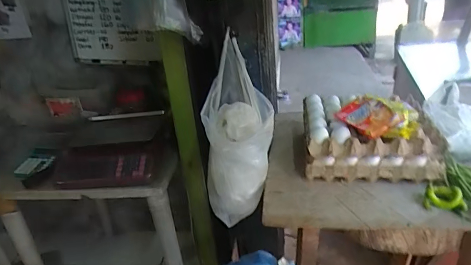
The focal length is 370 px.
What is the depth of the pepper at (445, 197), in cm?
76.7
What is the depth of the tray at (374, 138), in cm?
90.7
